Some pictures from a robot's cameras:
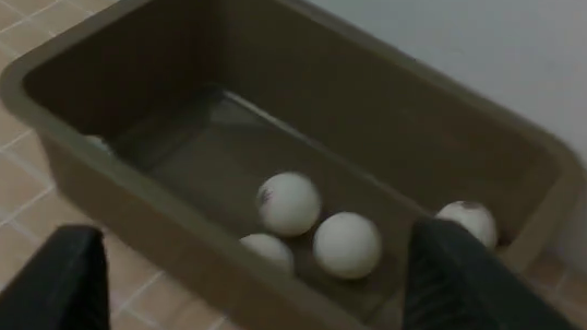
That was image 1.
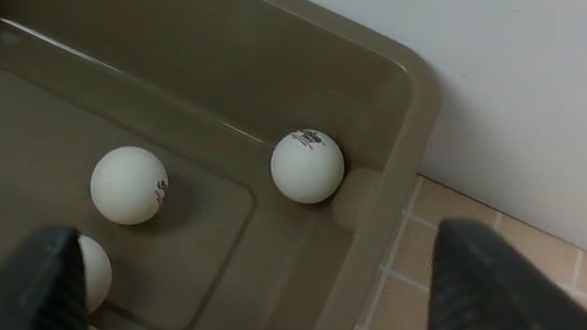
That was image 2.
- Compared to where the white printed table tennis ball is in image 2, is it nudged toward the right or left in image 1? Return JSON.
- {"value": "right"}
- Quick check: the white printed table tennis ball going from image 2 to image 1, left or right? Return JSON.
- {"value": "right"}
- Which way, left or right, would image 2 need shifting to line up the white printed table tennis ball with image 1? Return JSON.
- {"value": "right"}
